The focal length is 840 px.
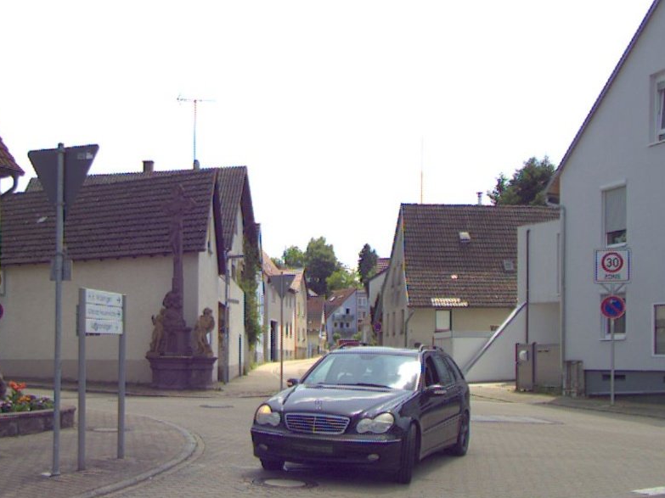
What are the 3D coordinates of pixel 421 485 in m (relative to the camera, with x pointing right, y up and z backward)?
(0.87, -2.26, -8.32)

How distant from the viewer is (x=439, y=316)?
152ft

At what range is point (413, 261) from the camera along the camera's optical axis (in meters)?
47.3

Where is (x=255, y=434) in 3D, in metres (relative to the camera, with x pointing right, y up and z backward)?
(-0.80, -1.85, -8.53)

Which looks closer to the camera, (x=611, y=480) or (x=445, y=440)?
(x=611, y=480)

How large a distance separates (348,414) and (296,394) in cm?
57

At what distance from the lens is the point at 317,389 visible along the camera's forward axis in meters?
8.71

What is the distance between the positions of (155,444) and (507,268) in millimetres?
39342

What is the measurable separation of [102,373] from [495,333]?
60.4 ft

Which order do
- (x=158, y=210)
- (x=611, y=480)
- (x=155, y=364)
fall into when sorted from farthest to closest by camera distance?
(x=158, y=210) > (x=155, y=364) > (x=611, y=480)

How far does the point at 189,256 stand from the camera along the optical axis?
24984mm

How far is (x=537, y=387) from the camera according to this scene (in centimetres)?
2767

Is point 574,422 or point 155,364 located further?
point 155,364

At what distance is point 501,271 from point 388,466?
39.8 meters

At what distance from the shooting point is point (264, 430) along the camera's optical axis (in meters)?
8.67

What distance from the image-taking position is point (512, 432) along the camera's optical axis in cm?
1356

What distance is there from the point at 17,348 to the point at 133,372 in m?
4.92

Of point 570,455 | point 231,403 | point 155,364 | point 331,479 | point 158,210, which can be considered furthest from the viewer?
point 158,210

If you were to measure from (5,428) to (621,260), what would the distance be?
58.7ft

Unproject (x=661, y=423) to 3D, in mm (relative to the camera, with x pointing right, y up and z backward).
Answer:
(5981, -3135, -16236)

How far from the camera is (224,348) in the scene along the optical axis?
35237mm

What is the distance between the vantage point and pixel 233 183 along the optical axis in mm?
45443

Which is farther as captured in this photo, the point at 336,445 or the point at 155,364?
the point at 155,364
